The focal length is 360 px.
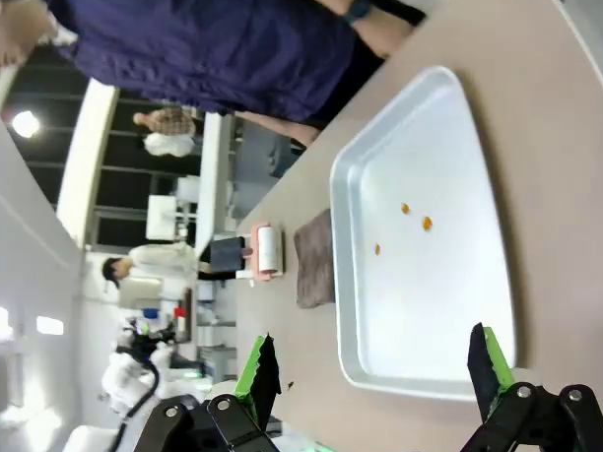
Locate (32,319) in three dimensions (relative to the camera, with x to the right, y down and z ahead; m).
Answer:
(-2.775, 0.943, 2.877)

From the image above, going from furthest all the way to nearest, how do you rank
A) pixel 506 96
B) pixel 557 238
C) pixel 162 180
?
pixel 162 180 > pixel 506 96 > pixel 557 238

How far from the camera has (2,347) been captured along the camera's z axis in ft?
7.006

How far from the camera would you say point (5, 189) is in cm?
221.1

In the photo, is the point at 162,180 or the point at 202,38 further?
the point at 162,180

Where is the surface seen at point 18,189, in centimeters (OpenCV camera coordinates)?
(-249.8, -34.0, 246.8)

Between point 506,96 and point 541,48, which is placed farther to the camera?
point 506,96

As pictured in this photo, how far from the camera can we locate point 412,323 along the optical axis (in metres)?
0.409

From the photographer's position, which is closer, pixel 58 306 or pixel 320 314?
pixel 320 314

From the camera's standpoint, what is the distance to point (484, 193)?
1.076ft

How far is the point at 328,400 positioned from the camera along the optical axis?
1.868 ft

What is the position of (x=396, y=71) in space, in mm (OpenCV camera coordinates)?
(136, -223, 473)

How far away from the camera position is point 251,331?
1.016 m

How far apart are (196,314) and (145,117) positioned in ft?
13.585

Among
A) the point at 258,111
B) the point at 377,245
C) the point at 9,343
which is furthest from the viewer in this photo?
the point at 9,343

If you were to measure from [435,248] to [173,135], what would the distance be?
226.14 inches

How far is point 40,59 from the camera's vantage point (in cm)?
491.7

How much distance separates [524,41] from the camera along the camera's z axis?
27.1cm

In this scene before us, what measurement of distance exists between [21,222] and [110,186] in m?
3.170

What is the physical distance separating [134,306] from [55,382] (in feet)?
6.805

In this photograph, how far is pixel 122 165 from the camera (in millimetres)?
5779

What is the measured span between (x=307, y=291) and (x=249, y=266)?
21.5 cm

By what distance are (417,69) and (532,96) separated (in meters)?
0.194
